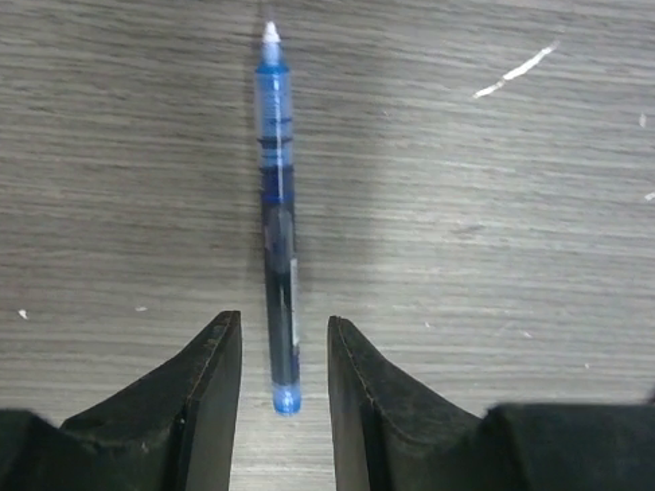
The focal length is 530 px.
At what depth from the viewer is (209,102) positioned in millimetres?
138

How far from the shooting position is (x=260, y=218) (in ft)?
0.50

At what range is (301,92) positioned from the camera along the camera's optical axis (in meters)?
0.14

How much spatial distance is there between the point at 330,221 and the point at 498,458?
0.12 m

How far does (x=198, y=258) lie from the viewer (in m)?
0.16

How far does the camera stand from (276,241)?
0.489 feet

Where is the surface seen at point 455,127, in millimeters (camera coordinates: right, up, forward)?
(35, 33, 149)

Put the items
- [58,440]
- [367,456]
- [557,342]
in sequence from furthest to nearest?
[557,342]
[367,456]
[58,440]

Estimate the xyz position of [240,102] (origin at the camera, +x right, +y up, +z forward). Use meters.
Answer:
(-0.023, 0.037, 0.139)

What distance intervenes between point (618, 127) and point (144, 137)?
13.2 centimetres

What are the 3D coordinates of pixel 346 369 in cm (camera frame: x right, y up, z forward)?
(0.4, -2.4, 10.2)

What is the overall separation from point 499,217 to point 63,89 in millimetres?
127

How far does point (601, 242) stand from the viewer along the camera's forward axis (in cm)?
17.1

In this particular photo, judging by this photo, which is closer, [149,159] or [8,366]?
[149,159]

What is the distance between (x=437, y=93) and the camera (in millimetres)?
145

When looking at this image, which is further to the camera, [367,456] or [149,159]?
[149,159]

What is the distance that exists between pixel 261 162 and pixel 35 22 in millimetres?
64

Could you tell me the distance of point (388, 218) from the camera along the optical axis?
15.8 cm

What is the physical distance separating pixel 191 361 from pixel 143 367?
0.255ft

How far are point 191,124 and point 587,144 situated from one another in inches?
4.39

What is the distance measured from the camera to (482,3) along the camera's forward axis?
0.14 metres

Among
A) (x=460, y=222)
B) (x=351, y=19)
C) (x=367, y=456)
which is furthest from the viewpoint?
(x=460, y=222)

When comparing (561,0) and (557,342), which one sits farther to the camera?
(557,342)
